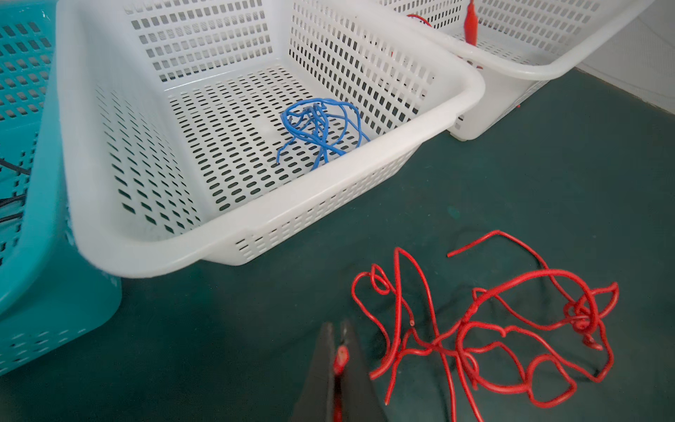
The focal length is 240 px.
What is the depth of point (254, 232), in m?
0.105
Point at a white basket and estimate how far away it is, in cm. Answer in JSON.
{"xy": [181, 76], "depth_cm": 32.4}
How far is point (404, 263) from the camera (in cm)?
20.7
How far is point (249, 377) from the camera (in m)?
0.161
